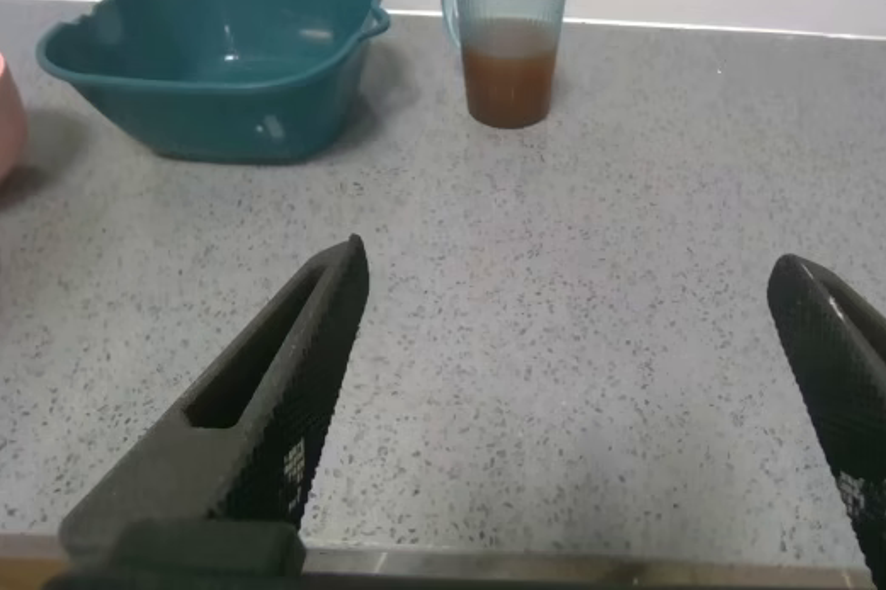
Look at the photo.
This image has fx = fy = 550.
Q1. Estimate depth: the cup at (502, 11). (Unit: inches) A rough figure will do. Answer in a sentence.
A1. The cup at (502, 11) sits 15 inches from the camera.

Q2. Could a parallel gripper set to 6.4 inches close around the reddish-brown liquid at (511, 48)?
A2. Yes

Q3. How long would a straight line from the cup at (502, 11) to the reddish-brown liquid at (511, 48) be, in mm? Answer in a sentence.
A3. The distance separating the cup at (502, 11) and the reddish-brown liquid at (511, 48) is roughly 27 millimetres.

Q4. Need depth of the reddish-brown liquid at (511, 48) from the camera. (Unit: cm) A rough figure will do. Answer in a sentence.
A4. The reddish-brown liquid at (511, 48) sits 40 centimetres from the camera.

